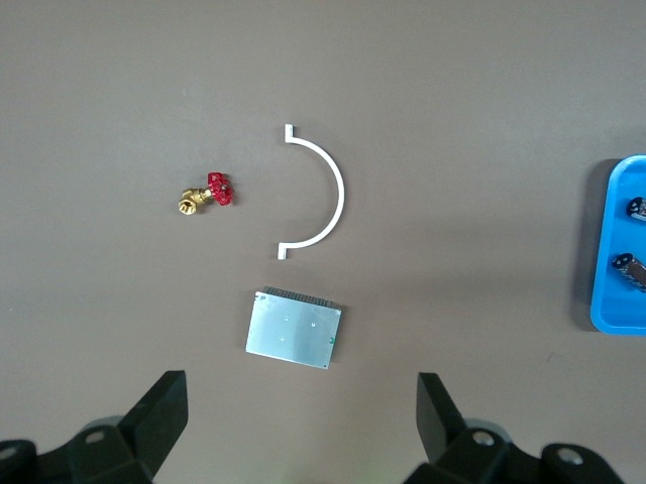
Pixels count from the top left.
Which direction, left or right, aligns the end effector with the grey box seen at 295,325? left
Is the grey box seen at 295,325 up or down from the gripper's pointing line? down
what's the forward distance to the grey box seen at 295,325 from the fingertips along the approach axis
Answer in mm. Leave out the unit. 419
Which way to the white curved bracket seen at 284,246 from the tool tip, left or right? left
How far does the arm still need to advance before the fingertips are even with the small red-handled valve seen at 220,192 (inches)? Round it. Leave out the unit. 16
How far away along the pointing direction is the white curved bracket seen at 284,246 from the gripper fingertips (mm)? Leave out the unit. 427
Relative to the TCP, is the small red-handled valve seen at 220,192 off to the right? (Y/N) N
